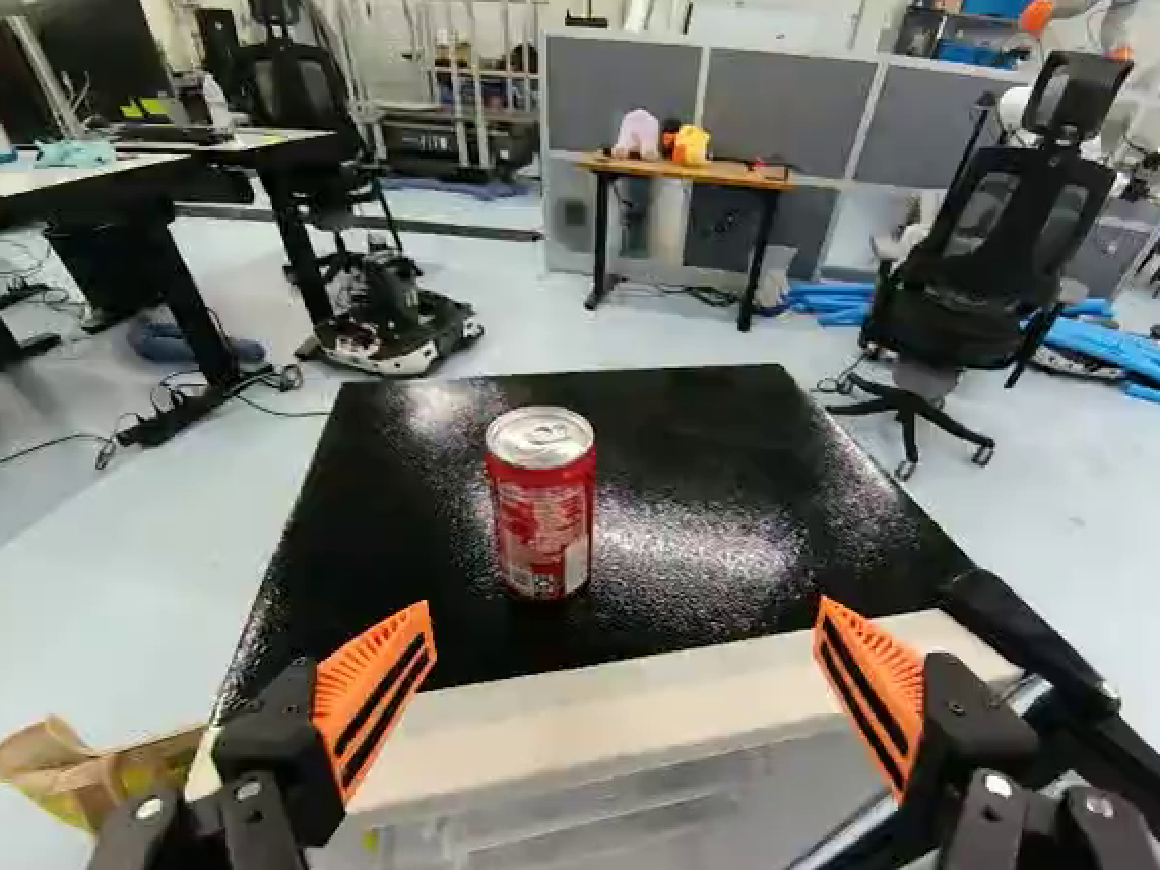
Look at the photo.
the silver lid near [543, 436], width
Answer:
approximately 5.5 cm
